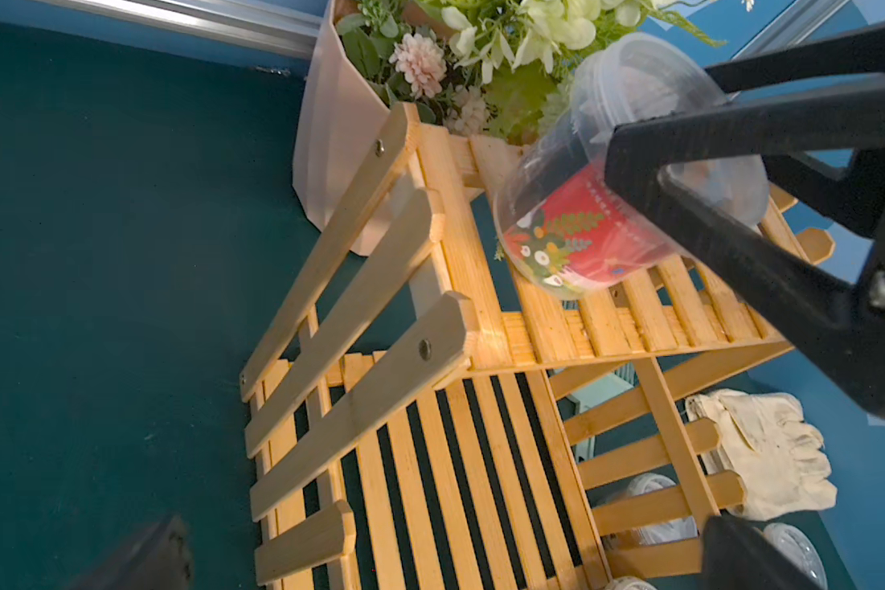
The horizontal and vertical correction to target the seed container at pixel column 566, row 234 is 3.8 centimeters to the right and 1.0 centimeters up.
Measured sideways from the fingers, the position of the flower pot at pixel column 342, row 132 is 6.8 centimeters to the left.
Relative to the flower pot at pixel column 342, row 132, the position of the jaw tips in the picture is lower.
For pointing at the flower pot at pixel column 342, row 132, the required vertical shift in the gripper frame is down.
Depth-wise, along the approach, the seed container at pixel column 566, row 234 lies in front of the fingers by 8.4 centimeters.
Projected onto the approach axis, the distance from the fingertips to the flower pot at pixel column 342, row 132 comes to 29.4 centimeters.
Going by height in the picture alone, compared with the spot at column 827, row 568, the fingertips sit higher.
